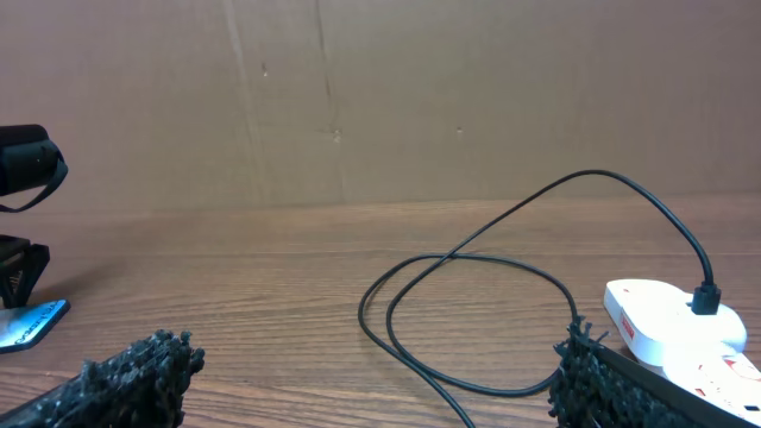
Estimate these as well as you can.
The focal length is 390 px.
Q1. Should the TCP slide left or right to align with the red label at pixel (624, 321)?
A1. right

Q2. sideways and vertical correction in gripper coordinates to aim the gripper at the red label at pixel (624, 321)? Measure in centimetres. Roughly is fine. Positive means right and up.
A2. 19, -13

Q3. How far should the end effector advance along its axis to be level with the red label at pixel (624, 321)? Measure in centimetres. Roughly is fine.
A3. 16

